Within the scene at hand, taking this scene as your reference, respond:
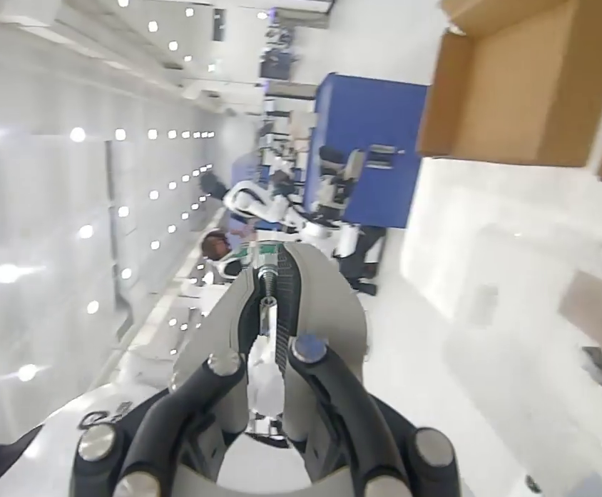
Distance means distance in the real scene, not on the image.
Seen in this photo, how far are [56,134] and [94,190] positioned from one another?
82.8 centimetres

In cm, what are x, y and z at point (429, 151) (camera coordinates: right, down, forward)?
(25.2, -18.9, 70.2)

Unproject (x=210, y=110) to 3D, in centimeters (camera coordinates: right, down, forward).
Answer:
(-156.9, -252.5, 612.0)

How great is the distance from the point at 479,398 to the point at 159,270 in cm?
592.4

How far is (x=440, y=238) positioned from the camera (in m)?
0.71

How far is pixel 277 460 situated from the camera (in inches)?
17.47

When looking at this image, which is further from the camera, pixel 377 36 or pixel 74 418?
pixel 377 36

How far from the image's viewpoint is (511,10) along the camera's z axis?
0.53 m

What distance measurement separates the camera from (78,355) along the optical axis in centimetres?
395.5

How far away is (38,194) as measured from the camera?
3370mm

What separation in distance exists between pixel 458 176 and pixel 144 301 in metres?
5.61

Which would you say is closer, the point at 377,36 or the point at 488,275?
the point at 488,275

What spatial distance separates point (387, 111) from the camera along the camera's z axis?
141.7 cm

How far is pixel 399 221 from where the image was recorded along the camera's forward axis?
1472mm

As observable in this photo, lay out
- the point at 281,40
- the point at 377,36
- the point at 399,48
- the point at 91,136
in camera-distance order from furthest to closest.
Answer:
the point at 281,40 → the point at 91,136 → the point at 377,36 → the point at 399,48

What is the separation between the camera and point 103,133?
14.371ft

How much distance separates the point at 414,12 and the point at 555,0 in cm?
271.3

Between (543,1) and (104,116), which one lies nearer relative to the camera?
(543,1)

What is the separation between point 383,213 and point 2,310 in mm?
3683

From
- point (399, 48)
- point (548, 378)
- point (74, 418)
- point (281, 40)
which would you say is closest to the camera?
point (74, 418)

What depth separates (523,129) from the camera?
20.82 inches

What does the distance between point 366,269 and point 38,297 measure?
348.5 centimetres

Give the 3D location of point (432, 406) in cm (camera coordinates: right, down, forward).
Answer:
(69.0, 81.1, 180.3)
